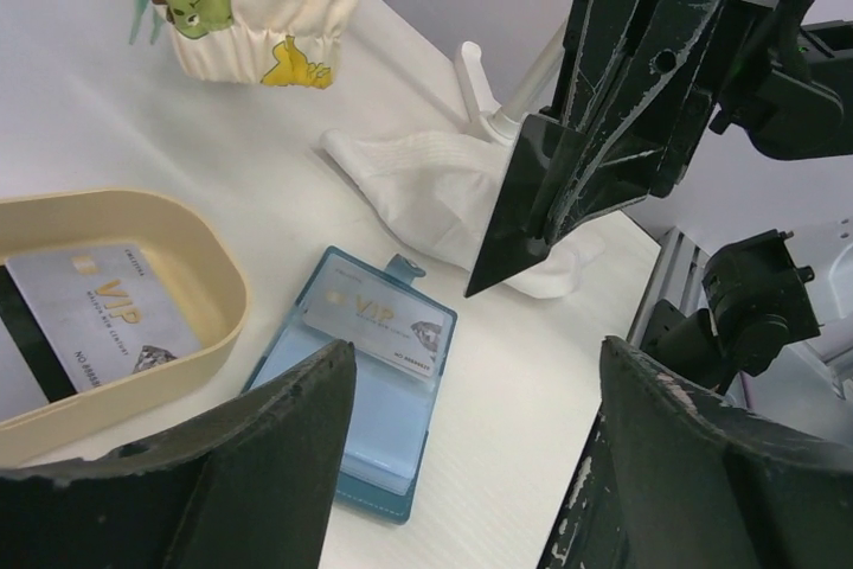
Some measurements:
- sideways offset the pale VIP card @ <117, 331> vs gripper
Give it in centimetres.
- Estimate: 17.0 cm to the left.
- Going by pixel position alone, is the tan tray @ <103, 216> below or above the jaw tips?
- The tan tray @ <103, 216> appears above the jaw tips in the photo.
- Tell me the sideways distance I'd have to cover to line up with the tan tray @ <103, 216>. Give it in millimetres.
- Estimate: 187 mm to the left.
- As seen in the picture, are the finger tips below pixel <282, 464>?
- No.
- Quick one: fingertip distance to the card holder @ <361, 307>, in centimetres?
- That's about 19.1 cm.
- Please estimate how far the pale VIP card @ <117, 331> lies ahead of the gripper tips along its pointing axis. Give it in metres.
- About 0.056 m, forward only.
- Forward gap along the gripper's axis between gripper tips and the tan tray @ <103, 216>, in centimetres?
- The tan tray @ <103, 216>: 10.9 cm.
